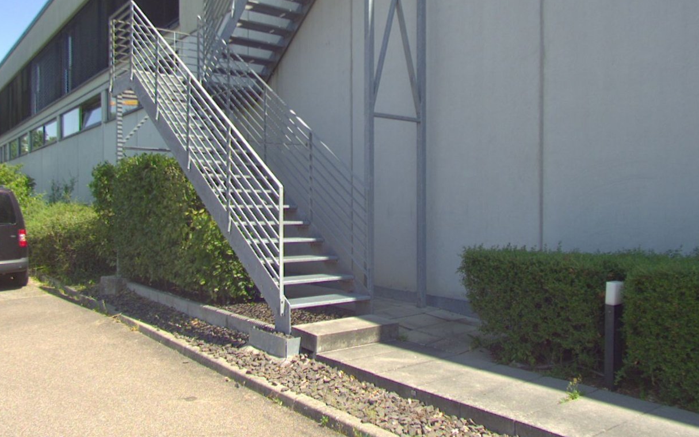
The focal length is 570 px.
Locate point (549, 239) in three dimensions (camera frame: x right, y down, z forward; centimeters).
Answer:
(193, 19, 573)

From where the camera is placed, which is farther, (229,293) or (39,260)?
(39,260)

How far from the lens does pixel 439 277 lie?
266 inches

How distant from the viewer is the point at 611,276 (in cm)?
427

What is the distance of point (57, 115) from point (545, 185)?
65.8ft

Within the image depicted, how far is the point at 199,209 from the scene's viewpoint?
694cm

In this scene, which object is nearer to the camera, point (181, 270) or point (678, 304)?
point (678, 304)

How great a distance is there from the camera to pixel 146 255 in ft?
25.0

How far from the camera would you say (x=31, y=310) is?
27.1 feet

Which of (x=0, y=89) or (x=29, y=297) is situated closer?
(x=29, y=297)

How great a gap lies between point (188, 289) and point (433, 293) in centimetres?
293

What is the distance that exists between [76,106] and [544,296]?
18.5m

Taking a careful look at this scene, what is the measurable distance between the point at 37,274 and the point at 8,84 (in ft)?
73.4

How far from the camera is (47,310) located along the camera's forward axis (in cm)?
826

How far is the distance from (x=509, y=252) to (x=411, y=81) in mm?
2217

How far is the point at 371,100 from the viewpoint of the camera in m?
7.53

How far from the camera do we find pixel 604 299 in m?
4.20

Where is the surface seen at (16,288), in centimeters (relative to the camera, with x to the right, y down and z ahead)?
(-615, 126, 1021)

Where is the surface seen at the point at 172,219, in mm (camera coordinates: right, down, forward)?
(-2196, 4, 6956)

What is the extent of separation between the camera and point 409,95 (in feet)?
23.2

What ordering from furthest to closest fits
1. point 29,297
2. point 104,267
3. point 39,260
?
point 39,260 > point 104,267 > point 29,297

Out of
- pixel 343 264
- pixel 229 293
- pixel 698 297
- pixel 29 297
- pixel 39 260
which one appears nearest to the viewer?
pixel 698 297

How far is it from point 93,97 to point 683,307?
1728cm
